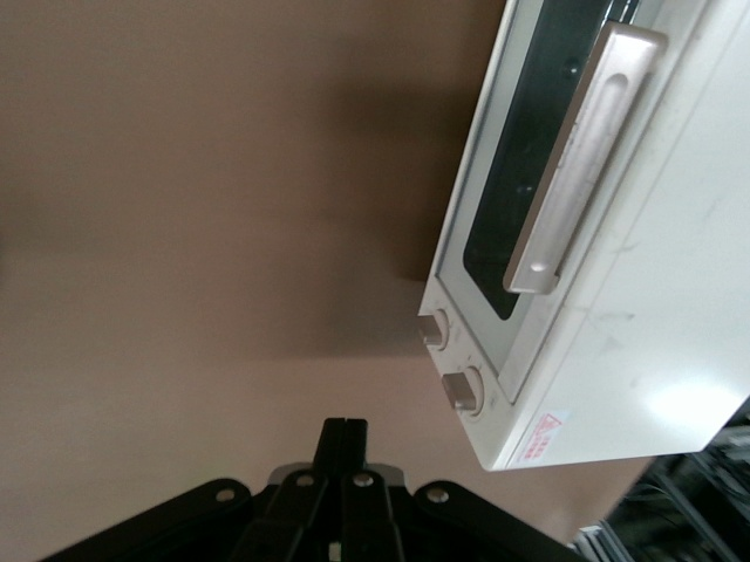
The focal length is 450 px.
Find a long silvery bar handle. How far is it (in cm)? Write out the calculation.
Pixel: (626, 49)
Edge pixels: (518, 291), (637, 28)
Size in the image = √((637 − 518)² + (291 − 28)²) = 289 px
True size ≈ 13.2 cm
Distance = focal length × true size / size in the image = 450 × 13.2 / 289 = 20.6 cm
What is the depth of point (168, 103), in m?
0.32
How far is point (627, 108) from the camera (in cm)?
20.1
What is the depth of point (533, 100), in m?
0.32
